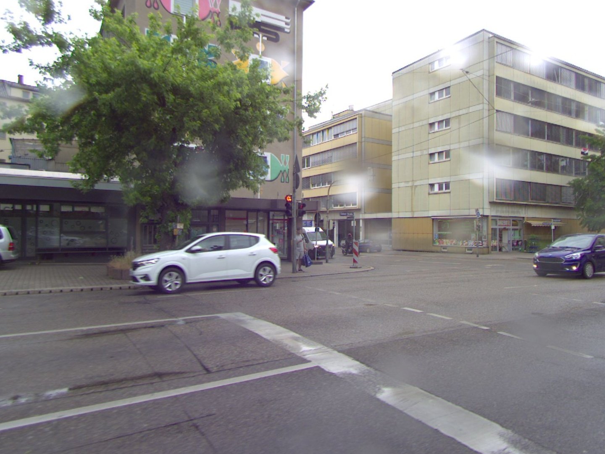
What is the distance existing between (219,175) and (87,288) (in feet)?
20.0

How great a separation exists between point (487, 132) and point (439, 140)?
465cm

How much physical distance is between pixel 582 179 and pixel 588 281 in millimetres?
35710

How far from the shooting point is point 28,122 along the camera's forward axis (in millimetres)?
12740

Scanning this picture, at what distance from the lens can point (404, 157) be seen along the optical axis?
4523cm

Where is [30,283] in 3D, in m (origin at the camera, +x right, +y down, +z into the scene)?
(-7.49, 1.50, 11.10)

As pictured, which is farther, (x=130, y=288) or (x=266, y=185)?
(x=266, y=185)

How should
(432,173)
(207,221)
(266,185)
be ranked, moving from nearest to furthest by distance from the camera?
1. (207,221)
2. (266,185)
3. (432,173)

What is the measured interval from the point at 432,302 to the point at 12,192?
16481 mm

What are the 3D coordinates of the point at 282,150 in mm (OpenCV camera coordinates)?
(-1233, -4514, 25377)

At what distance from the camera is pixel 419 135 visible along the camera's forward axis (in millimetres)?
43495

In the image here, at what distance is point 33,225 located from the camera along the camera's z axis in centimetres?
1854

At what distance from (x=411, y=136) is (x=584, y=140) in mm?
17427

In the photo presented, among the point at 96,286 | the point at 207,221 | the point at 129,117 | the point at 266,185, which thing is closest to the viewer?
the point at 96,286

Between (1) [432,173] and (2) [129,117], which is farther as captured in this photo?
(1) [432,173]

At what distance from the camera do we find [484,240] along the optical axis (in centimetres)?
3826

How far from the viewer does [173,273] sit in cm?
1035

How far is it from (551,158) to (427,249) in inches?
671

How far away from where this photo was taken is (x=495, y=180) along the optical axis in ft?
126

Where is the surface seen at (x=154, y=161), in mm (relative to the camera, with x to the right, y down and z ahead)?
(-4925, -2105, 13541)

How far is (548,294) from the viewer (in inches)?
371

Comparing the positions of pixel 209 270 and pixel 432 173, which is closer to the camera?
pixel 209 270

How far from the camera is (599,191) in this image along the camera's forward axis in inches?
1531
